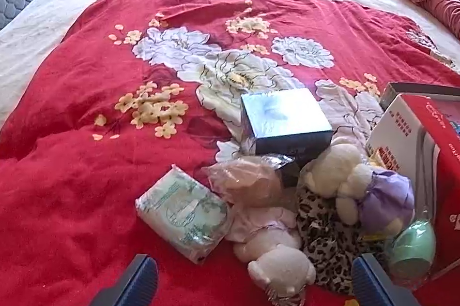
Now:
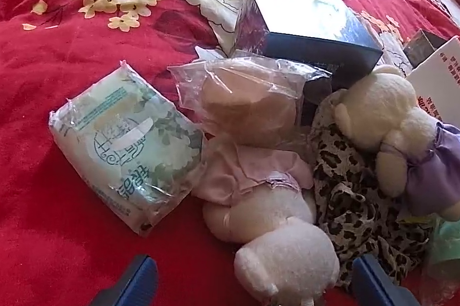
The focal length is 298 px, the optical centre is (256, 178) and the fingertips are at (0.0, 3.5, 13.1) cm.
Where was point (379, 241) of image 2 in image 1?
[346, 254]
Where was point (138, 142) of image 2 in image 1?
[191, 213]
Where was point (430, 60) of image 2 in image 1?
[383, 118]
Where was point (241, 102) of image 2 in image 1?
[244, 185]
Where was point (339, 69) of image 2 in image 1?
[306, 149]
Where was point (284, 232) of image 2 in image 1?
[273, 252]
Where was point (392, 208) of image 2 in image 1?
[355, 232]
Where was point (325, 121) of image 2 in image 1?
[302, 184]
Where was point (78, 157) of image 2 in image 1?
[157, 224]
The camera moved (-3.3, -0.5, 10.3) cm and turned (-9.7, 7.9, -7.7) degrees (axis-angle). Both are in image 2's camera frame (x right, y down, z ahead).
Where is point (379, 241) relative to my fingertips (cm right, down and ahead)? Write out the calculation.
Same point in image 1: (346, 254)
Lens distortion: significant, but it mostly cancels in the depth
Corrected for the turn = (346, 254) rotated by (9.7, -7.9, 7.7) degrees = (294, 209)
Shift in x = 294 - 379 = -85 px
Pixels from centre = 294 - 256 = 38 px
Depth = (focal length * move right - pixels from centre * move ahead) / shift = (298 * (-3.3) - 38 * 10.3) / (-85) = (-983.4 - 391.4) / (-85) = -1374.8 / (-85) = 16.2 cm
Right of the camera ≈ 7.2 cm
Down from the camera ≈ 3.7 cm
From the fingertips = (right, down, depth) - fingertips = (7.2, 3.7, 16.2) - (0.0, 3.5, 13.1) = (7.2, 0.2, 3.1) cm
Would closing now pinch that exact spot? no
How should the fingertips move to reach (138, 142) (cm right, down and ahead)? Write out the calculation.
Same point in image 1: (191, 213)
Lens distortion: small
Corrected for the turn = (191, 213) rotated by (9.7, -7.9, 7.7) degrees = (146, 151)
Shift in y = 151 - 142 = 9 px, too small to triangulate
Depth by eye ≈ 12.5 cm
Right of the camera ≈ -5.3 cm
Down from the camera ≈ -1.6 cm
From the fingertips = (right, down, depth) - fingertips = (-5.3, -1.6, 12.5) - (0.0, 3.5, 13.1) = (-5.3, -5.1, -0.6) cm
Would closing now pinch that exact spot? no
